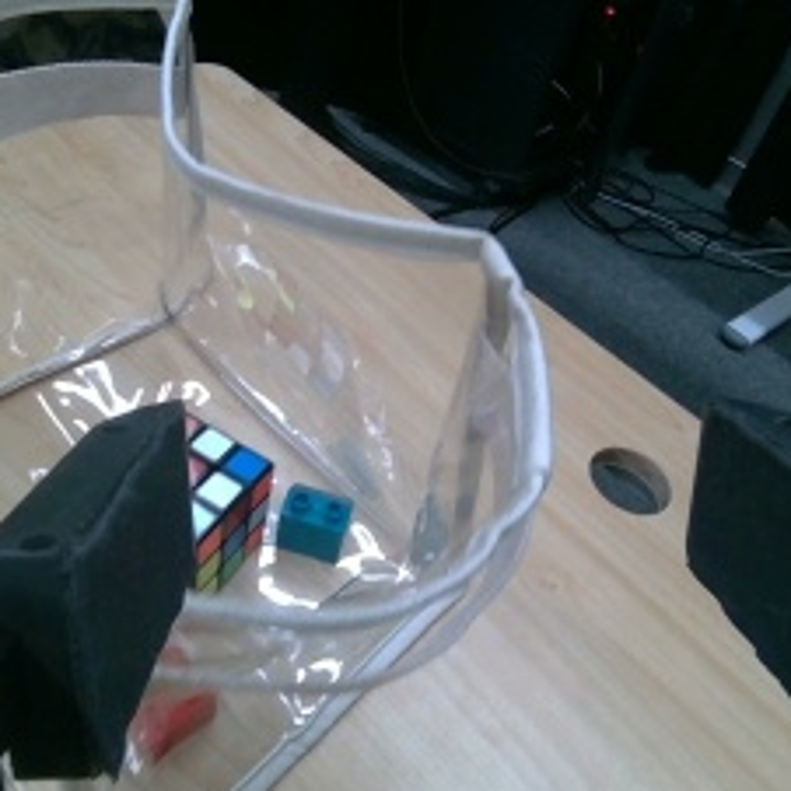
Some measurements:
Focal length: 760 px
Scanning this image right to left, as in Arabic, would you reach the red brick @ (176, 719) after or before the centre? -> after
With x growing to the right, is centre_x minus the red brick @ (176, 719)'s x less than zero? -> no
In a NumPy image array indexed as img[row, col] with row 0 at the top, is the row index of the red brick @ (176, 719) smaller than that of the blue brick @ (313, 519)? -> no
